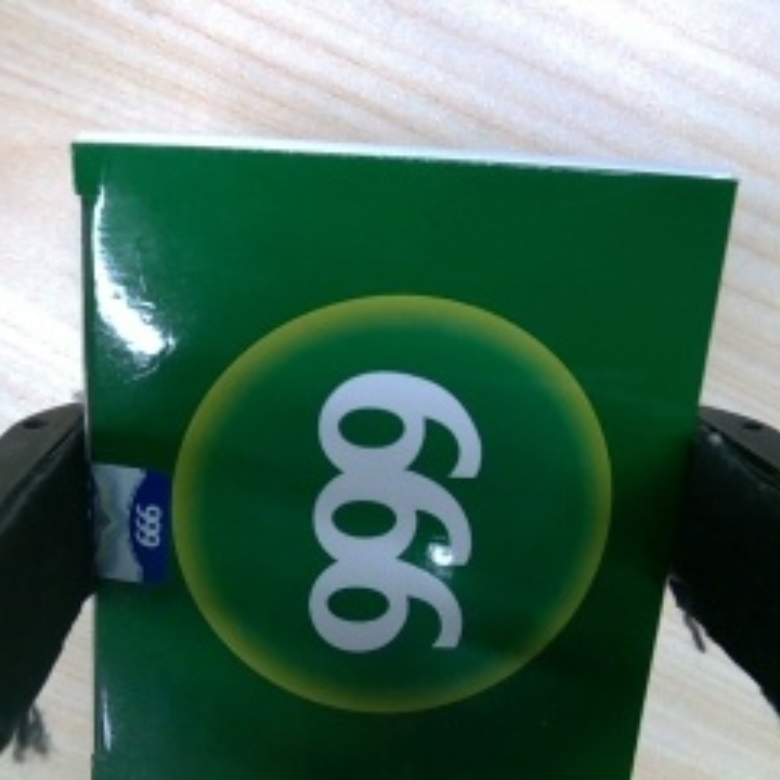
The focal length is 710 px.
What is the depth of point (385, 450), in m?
0.083
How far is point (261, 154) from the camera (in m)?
0.077
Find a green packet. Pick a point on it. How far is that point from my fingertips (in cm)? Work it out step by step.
Where the fingertips would meet: at (370, 430), depth ≈ 11.2 cm
Green packet: at (398, 329), depth ≈ 8.0 cm
Forward = object depth - fingertip depth = 8.0 - 11.2 = -3.2 cm
Right of the fingertips ≈ 0.1 cm
Down from the fingertips ≈ -1.3 cm
Total distance = √(forward² + right² + down²) = √((-3.2)² + 0.1² + (-1.3)²) = 3.5 cm
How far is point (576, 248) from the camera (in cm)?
7.8
